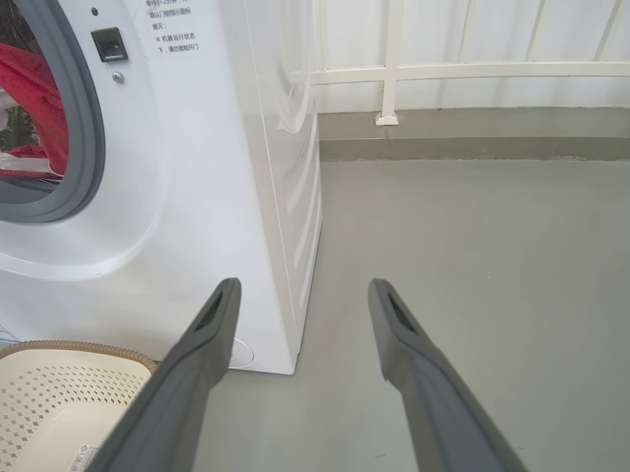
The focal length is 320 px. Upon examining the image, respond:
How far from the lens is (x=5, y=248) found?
1.323ft

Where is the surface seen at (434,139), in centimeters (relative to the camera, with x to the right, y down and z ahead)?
(37.6, -30.7, 107.8)

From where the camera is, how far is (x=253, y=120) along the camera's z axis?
275 millimetres

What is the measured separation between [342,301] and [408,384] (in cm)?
58.7

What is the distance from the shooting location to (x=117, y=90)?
0.263 m

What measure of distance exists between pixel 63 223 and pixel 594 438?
2.499ft

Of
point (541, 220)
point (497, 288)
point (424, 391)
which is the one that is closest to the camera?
point (424, 391)

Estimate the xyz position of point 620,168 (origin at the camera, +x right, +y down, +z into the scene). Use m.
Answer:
(0.911, -0.201, 0.998)

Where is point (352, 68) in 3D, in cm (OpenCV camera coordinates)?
(12.2, -57.2, 115.1)

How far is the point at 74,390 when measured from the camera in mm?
473

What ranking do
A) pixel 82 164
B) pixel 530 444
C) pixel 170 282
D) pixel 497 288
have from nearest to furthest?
pixel 82 164 < pixel 170 282 < pixel 530 444 < pixel 497 288

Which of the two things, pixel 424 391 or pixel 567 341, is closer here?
pixel 424 391

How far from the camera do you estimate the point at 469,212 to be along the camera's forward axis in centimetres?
87.4

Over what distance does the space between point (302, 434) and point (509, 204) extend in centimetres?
79.3

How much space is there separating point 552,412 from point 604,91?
1235mm

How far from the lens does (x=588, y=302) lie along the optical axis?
0.622 m

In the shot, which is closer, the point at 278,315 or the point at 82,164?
the point at 82,164

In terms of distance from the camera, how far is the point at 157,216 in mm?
318

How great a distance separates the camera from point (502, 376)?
0.513m

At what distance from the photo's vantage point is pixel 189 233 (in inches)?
12.86

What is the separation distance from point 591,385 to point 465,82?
41.90 inches

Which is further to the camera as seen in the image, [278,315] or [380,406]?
[380,406]

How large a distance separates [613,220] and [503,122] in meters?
0.481
